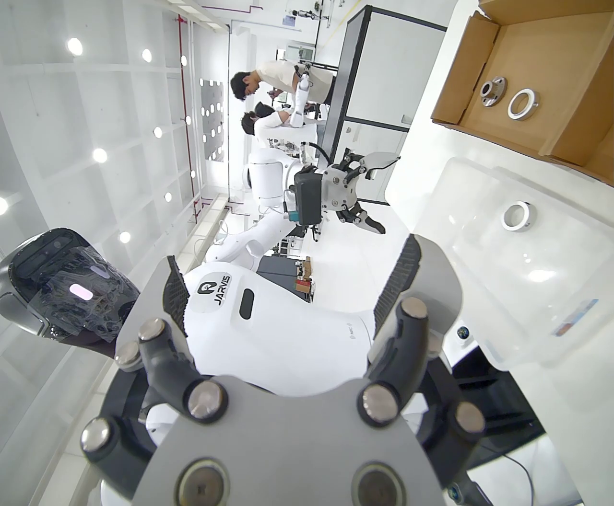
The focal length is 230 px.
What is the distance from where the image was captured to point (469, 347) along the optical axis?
806mm

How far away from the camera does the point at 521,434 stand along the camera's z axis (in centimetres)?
56.9

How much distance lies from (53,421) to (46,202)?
10.305ft

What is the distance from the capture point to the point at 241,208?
21.848ft

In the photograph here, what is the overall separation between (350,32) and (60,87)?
12.908ft

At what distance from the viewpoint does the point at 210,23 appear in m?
4.747

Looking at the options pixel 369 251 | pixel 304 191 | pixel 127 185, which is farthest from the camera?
pixel 127 185

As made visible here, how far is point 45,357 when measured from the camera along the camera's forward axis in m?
2.970

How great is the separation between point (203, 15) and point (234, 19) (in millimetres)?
755

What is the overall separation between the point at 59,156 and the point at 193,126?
340.3 cm

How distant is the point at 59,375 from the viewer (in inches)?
124.54

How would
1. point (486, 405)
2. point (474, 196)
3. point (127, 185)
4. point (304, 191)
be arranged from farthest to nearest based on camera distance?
point (127, 185), point (486, 405), point (474, 196), point (304, 191)

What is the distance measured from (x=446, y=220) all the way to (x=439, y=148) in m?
0.223

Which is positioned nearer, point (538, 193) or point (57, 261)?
point (538, 193)

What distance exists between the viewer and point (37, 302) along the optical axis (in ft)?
1.100

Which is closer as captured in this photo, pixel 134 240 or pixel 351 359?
pixel 351 359

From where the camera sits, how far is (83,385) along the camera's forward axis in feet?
11.742

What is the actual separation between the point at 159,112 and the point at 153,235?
8.464 ft

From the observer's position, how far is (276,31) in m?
4.876

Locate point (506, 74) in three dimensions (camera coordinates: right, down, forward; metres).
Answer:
(0.407, -0.329, 0.390)

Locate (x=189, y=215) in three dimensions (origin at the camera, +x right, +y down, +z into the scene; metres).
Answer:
(-2.817, -0.804, 6.212)

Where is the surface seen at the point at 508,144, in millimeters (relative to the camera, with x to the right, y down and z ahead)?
(358, -170, 353)

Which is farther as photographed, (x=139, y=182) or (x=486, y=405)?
(x=139, y=182)
